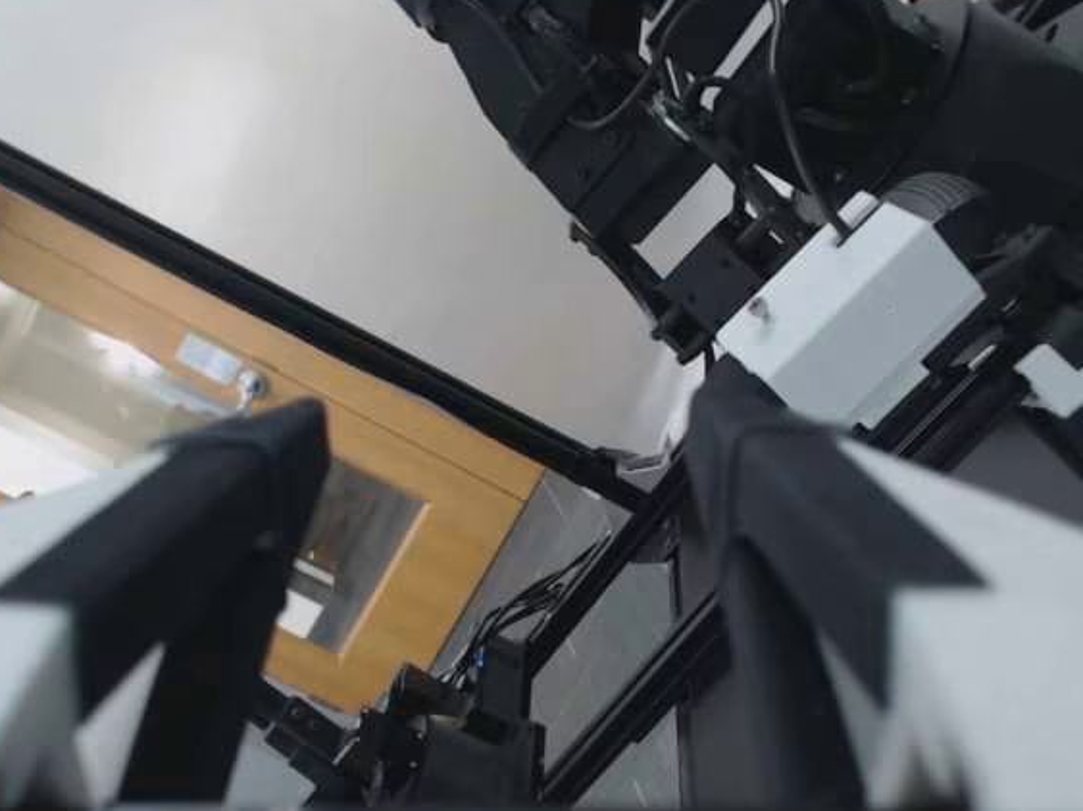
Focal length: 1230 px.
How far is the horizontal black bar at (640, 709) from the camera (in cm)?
69.5
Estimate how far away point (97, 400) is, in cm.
426.3
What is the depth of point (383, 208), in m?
0.836
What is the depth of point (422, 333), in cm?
85.6
